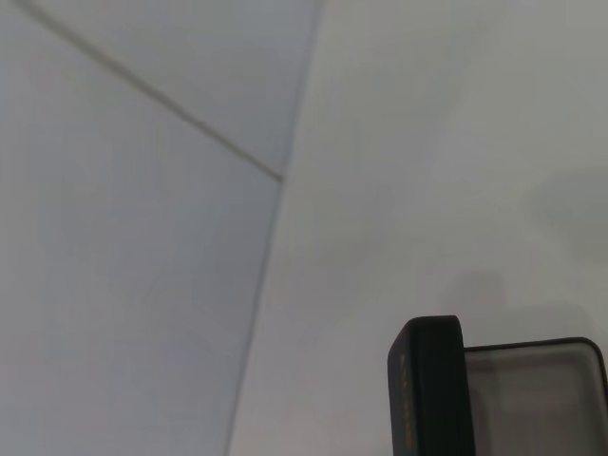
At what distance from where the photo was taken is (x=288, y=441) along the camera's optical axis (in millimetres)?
406

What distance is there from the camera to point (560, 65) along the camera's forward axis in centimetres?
38.7

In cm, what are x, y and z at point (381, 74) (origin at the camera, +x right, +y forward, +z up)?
(7.3, 50.3, 13.6)

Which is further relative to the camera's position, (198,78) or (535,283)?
(198,78)

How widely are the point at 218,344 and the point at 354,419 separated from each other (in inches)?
4.56

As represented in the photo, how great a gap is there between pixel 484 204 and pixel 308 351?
163 millimetres

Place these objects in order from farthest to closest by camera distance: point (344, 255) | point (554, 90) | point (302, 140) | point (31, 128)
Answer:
point (302, 140), point (344, 255), point (554, 90), point (31, 128)

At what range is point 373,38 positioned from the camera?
530 mm

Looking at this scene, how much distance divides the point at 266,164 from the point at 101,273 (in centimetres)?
17.8

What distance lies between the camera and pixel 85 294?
0.35m

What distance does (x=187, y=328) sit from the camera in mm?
409

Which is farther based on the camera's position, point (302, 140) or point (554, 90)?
point (302, 140)

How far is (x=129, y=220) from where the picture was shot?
1.266 ft

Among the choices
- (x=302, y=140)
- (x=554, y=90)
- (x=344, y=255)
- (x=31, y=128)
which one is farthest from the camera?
(x=302, y=140)

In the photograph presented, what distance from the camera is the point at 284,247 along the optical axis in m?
0.49

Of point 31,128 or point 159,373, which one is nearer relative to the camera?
point 31,128

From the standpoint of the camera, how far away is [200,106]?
444 mm

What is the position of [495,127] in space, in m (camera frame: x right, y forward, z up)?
(0.135, 0.399, 0.071)

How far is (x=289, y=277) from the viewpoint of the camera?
0.47 metres

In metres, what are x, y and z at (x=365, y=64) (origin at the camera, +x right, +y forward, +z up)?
(0.061, 0.524, 0.150)

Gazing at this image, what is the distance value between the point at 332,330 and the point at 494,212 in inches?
5.49

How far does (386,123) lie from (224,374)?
9.29 inches
